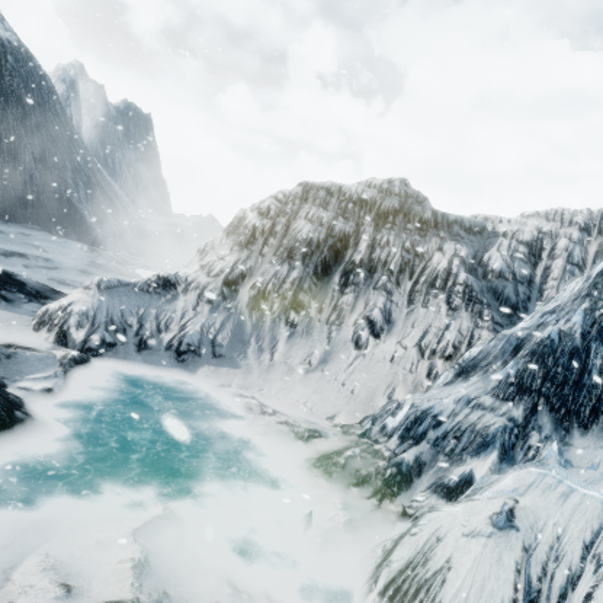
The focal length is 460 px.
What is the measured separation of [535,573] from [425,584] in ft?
2.85

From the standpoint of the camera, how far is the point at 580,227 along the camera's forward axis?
1293 cm

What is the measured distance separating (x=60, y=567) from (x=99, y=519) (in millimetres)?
777

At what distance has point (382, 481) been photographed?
581cm

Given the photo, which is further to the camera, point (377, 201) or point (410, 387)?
point (377, 201)

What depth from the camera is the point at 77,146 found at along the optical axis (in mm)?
31260

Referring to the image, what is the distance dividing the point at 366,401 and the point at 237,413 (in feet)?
8.60

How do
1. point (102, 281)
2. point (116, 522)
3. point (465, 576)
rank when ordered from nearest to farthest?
point (465, 576) < point (116, 522) < point (102, 281)

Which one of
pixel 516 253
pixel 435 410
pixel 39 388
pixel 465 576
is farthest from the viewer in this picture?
pixel 516 253

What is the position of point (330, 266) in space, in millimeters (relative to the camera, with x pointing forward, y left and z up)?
(11472, -664, 797)

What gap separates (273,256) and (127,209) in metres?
31.9

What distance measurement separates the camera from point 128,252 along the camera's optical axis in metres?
30.6

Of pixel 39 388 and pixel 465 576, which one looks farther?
pixel 39 388

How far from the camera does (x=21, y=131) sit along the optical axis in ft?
86.7

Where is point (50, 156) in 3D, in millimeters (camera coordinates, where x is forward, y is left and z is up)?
(27668, 15024, 8546)

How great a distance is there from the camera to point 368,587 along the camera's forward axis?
4.00 meters

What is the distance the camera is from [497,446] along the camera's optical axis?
615cm

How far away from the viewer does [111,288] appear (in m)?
9.90

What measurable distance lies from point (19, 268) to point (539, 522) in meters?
15.2

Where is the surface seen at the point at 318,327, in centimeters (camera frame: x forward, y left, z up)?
(1049, -36, -62)

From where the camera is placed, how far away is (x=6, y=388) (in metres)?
5.87

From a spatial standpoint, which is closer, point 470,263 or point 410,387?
point 410,387

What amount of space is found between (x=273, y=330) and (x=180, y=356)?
7.41 feet
